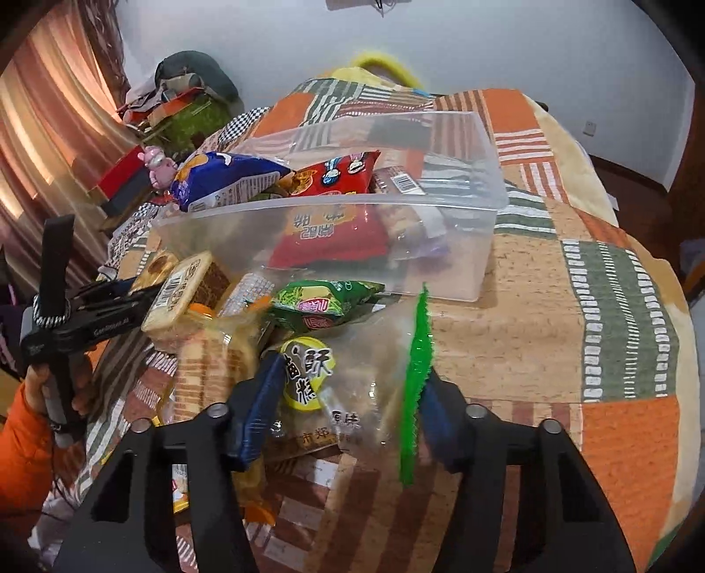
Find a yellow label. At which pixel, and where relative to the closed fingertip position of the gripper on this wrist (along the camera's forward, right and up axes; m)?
(320,392), offset (-0.032, -0.010, -0.001)

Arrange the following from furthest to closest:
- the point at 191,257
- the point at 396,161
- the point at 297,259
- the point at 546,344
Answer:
the point at 396,161 → the point at 191,257 → the point at 297,259 → the point at 546,344

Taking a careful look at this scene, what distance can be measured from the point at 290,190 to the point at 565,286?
23.0 cm

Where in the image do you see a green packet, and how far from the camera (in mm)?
(325,300), 120 mm

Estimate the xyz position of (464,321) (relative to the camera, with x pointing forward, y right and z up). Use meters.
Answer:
(0.143, 0.067, -0.016)

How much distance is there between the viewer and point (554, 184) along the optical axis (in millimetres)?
287

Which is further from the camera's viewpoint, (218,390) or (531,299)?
(531,299)

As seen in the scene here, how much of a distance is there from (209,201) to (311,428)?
0.167m

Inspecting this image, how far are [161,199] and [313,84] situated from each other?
0.671 metres

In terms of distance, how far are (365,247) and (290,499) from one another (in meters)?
0.135

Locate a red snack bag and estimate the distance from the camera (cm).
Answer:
[334, 221], 13.4 cm

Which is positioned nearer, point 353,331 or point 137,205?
point 353,331

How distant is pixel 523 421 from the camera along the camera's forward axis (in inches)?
4.04

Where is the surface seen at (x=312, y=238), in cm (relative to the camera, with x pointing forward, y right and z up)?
(15.1, -1.8, 3.0)

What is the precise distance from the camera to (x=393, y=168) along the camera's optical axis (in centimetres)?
22.4

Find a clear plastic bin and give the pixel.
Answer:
(441, 247)

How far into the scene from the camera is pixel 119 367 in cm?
19.3

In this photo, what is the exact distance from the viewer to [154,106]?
1.027 metres

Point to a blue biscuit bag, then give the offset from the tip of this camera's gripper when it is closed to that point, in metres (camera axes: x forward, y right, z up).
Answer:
[220, 181], offset (0.047, -0.094, 0.119)

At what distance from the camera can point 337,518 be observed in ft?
0.294

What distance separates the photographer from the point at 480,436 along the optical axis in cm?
6.2

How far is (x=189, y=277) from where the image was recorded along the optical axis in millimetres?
173
